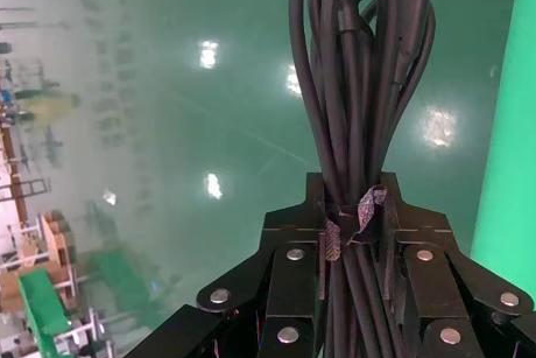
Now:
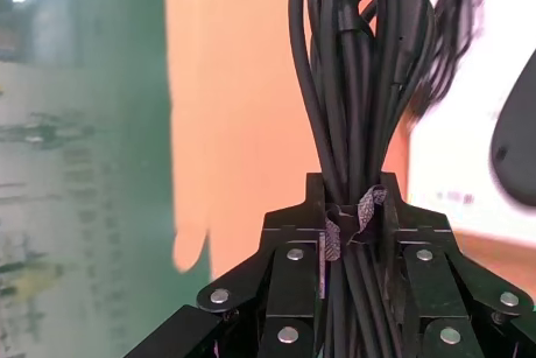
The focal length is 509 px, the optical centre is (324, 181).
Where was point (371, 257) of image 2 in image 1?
moved
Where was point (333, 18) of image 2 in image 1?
moved
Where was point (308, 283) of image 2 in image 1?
on the gripper
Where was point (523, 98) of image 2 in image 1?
out of view
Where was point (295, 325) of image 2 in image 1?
on the gripper
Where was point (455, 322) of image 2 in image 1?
on the gripper
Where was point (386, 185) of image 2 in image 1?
on the gripper
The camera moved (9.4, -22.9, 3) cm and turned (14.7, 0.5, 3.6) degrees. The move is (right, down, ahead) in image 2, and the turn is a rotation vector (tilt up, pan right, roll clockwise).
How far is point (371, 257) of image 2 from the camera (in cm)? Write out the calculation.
In image 1: it moved, so can't triangulate
Depth by eye ≈ 15.3 cm
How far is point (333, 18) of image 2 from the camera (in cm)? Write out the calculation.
In image 1: it moved, so can't triangulate
Depth by eye ≈ 14.2 cm
